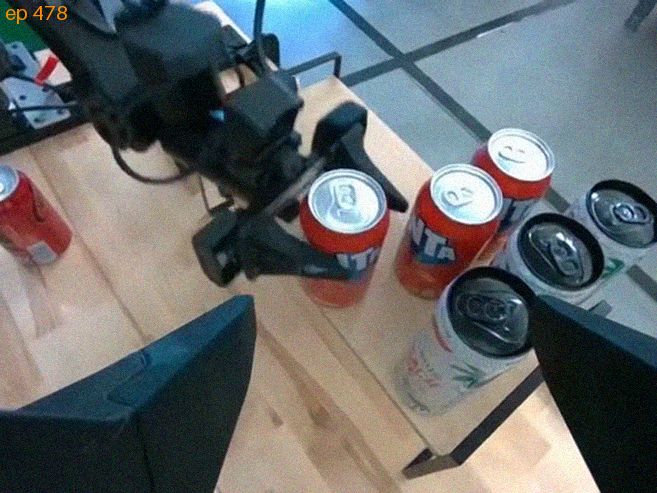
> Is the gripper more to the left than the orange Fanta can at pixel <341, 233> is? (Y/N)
N
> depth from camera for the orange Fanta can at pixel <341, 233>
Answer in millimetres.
302
